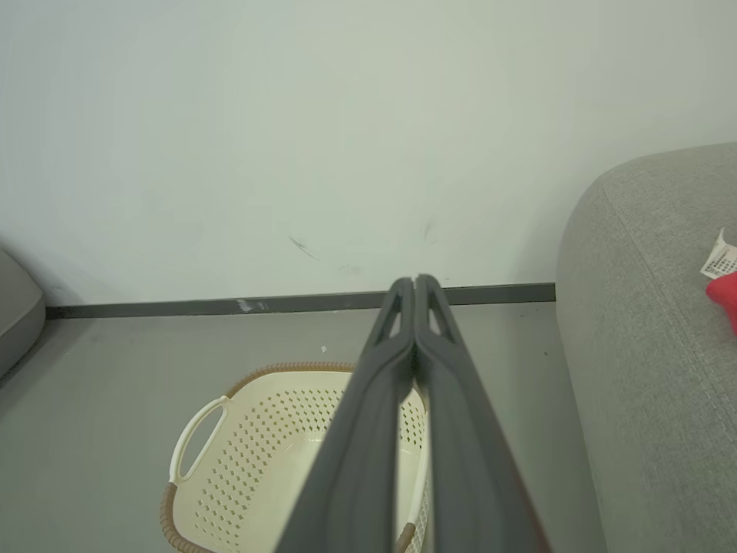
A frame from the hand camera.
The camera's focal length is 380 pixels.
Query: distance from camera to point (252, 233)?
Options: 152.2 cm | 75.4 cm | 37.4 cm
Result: 75.4 cm
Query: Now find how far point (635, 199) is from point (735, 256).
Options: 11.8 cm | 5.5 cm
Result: 11.8 cm
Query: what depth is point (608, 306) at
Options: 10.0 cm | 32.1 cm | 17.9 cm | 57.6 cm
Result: 32.1 cm
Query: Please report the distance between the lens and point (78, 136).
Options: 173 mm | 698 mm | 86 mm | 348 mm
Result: 698 mm
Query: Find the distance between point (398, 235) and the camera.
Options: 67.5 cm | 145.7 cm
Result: 67.5 cm
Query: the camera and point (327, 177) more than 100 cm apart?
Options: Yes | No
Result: No
